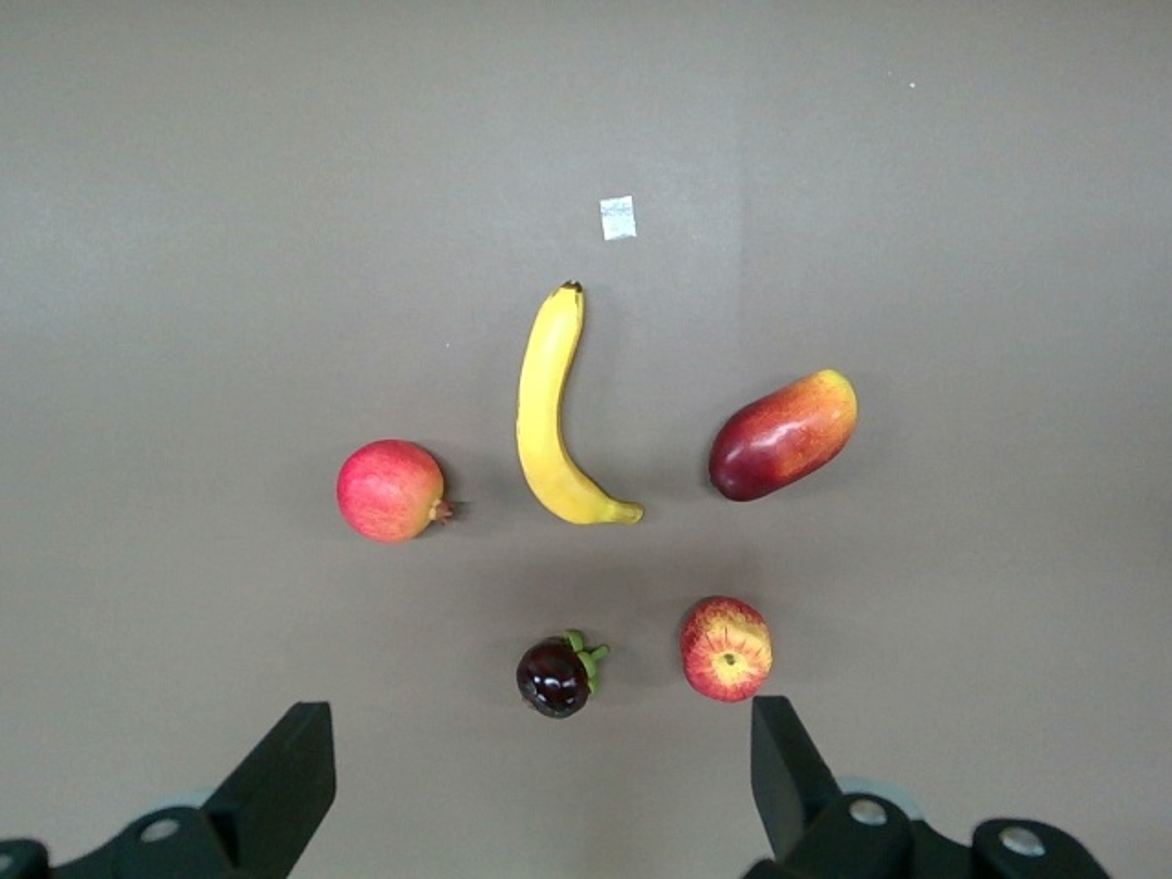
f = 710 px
Which of the small white tag at [616, 209] or the banana has the larger y coordinate if y increases upward in the image? the small white tag
If you swept your eyes down from the top edge of the picture, which of the banana or the small white tag at [616, 209] would you come to first? the small white tag
